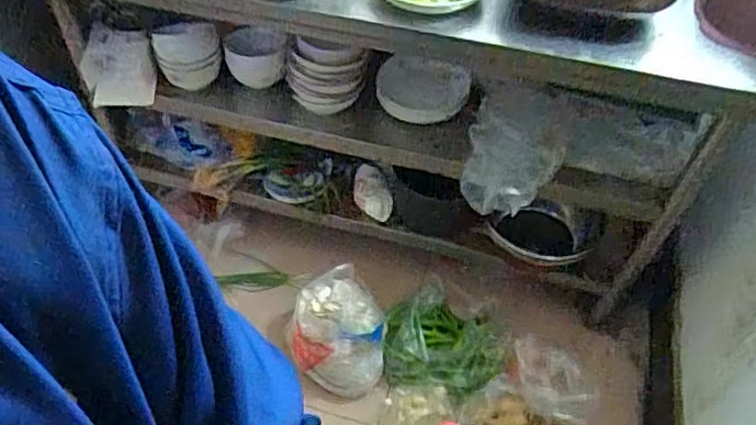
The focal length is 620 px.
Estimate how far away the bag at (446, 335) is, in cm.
152.3
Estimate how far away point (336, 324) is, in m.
1.41
